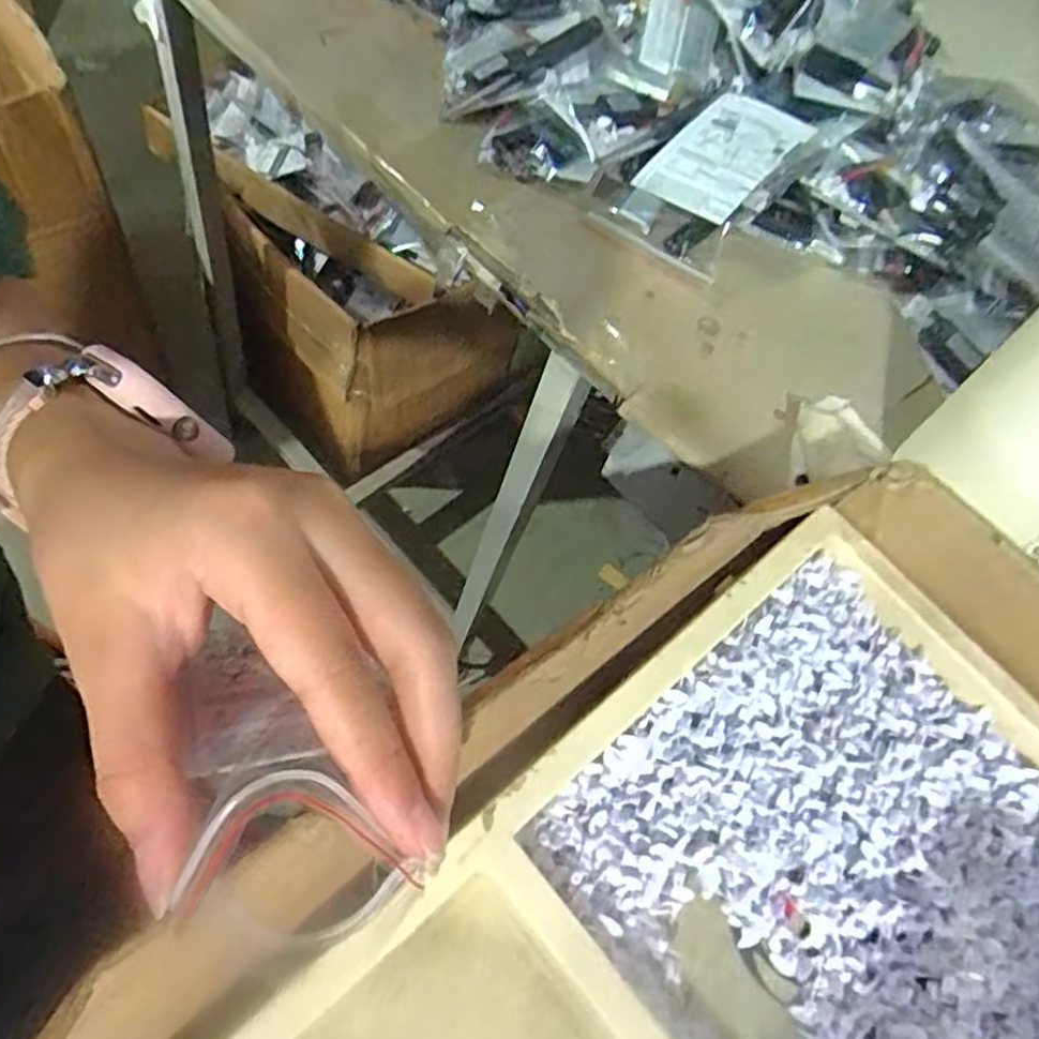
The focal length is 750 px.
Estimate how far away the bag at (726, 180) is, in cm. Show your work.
Edges: (594, 214), (861, 118)
True size ≈ 13.8 cm
Size in the image = √((861 − 594)² + (214 − 118)²) = 284 px
Depth = focal length × true size ÷ size in the image = 750 × 13.8 ÷ 284 = 36.4 cm
